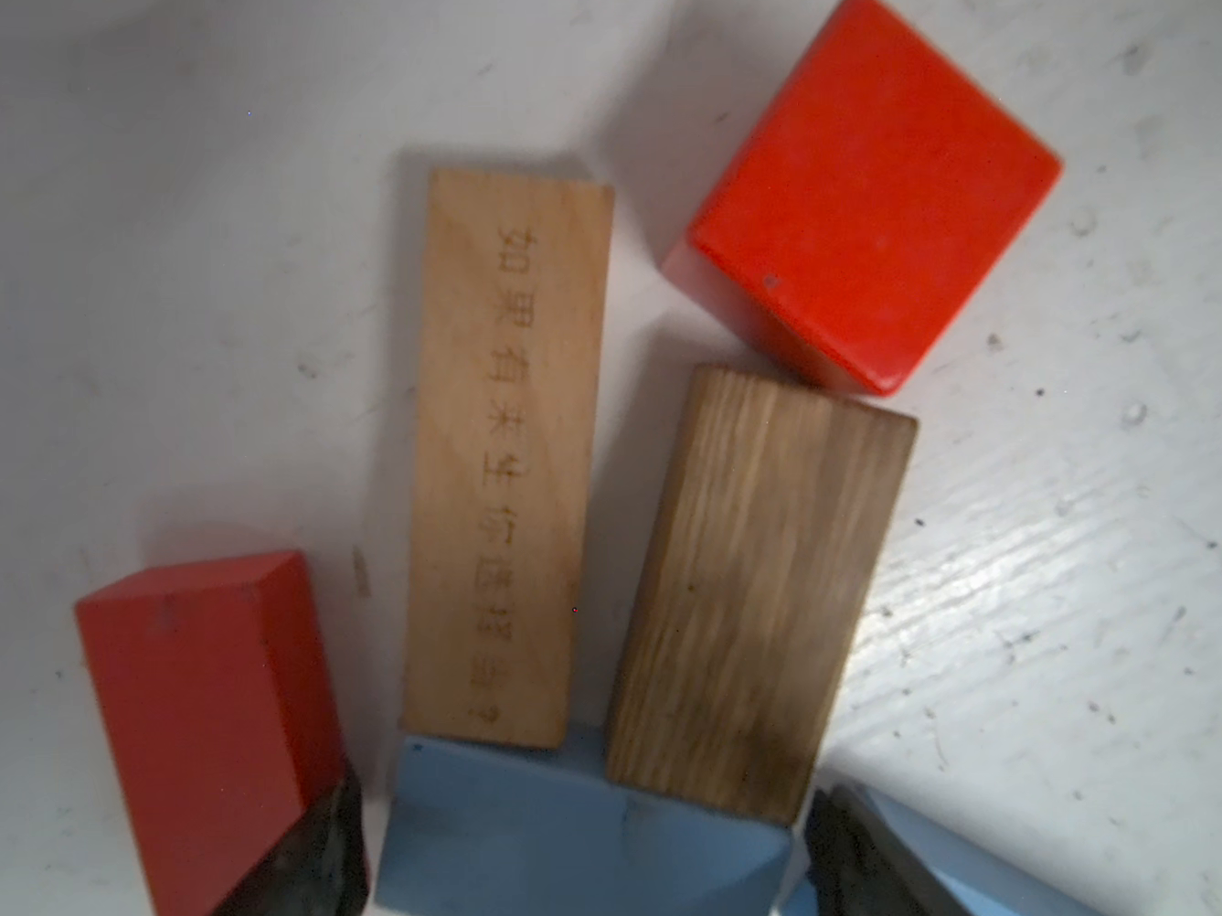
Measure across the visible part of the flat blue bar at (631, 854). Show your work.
Real size ≈ 6.0 cm
Edge pixels: (393, 793), (777, 892)
Apparent size = sqrt((777 - 393)^2 + (892 - 793)^2) = 397 px
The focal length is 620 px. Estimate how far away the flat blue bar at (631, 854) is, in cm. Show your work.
Distance = focal length * real size / apparent size = 620 * 6.0 / 397 = 9.4 cm
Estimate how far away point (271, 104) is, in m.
0.092
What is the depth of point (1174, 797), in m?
0.104
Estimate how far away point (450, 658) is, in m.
0.090
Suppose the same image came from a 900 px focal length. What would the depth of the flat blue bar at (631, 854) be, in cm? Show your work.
Distance = focal length * real size / apparent size = 900 * 6.0 / 397 = 13.6 cm
